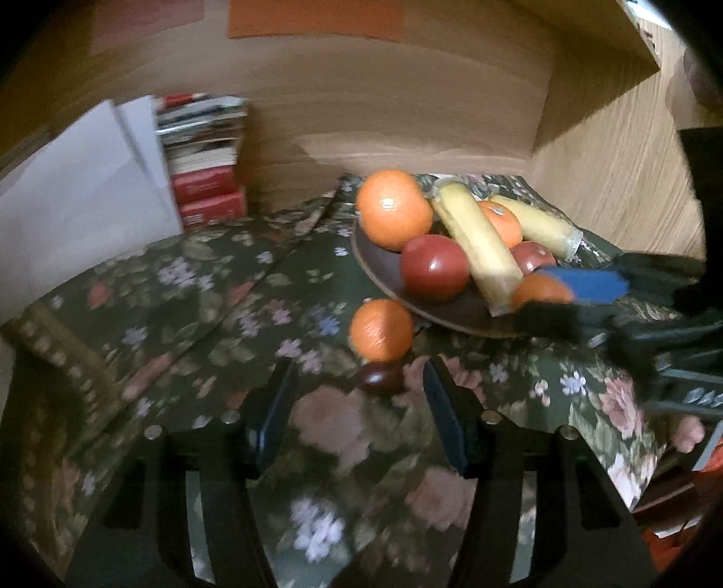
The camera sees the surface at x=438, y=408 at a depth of 95 mm.
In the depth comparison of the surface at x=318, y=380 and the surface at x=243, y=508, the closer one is the surface at x=243, y=508.
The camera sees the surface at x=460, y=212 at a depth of 191 mm.
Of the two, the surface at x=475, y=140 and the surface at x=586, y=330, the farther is the surface at x=475, y=140.
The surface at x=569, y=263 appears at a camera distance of 273 mm.
